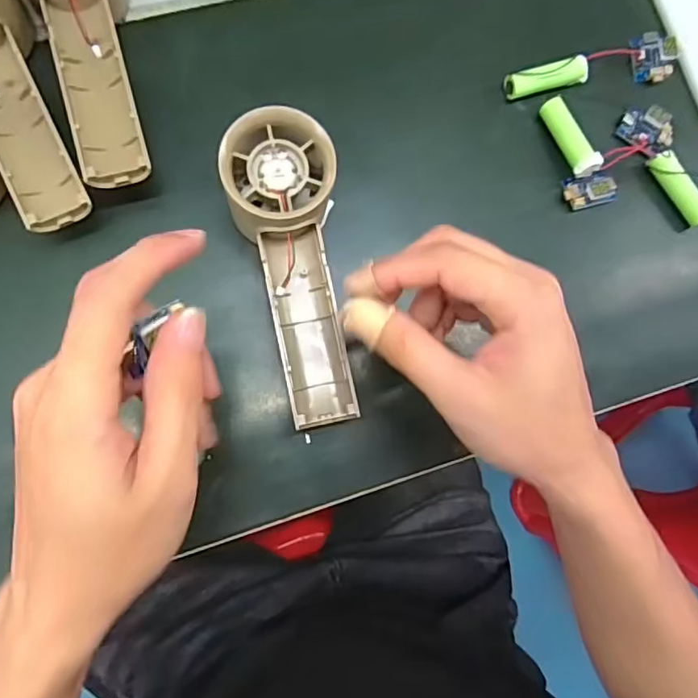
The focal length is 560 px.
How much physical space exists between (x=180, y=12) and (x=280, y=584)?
428 millimetres

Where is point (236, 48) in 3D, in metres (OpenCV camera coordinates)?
(-0.069, -0.185, 0.346)

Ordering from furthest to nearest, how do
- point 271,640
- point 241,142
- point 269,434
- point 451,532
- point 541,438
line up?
point 451,532 → point 271,640 → point 269,434 → point 241,142 → point 541,438

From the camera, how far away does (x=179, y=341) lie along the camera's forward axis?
7.72 inches

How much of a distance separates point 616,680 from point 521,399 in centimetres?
20.9

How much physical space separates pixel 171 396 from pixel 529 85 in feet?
0.951

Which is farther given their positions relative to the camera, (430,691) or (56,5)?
(430,691)

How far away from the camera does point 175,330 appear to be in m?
0.196

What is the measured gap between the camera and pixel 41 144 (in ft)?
0.969

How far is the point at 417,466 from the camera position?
31.7cm

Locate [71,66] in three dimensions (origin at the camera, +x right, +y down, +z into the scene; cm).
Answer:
(-14.8, -15.0, 29.6)

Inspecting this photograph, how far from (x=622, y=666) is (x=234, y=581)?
30.5 centimetres

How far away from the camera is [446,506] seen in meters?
0.523

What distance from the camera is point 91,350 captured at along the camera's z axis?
0.566 feet

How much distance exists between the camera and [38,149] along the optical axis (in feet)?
0.967

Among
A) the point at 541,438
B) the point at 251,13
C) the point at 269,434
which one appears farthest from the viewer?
the point at 251,13

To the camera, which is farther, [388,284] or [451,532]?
[451,532]

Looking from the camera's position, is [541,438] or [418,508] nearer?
[541,438]

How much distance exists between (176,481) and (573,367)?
15.6 centimetres

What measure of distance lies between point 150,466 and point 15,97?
234mm

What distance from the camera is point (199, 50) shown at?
342 millimetres

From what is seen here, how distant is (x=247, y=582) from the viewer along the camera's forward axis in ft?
1.549

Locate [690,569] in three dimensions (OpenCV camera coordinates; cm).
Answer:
(47.1, 30.5, 77.1)
